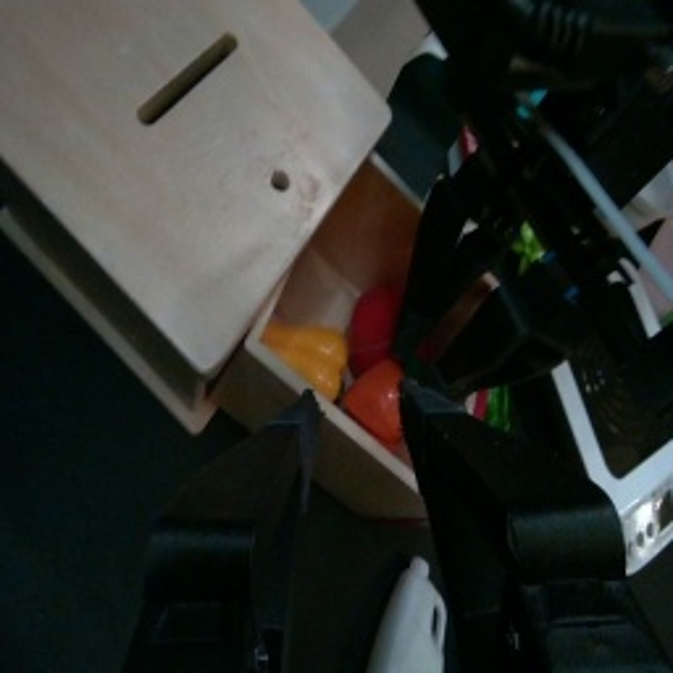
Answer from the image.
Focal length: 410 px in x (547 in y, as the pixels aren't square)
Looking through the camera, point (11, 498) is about 18.6 cm away.
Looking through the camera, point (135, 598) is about 19.5 cm away.
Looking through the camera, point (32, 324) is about 20.4 cm away.
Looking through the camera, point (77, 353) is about 20.8 cm away.
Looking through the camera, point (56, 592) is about 18.5 cm away.
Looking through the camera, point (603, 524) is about 7.1 cm away.
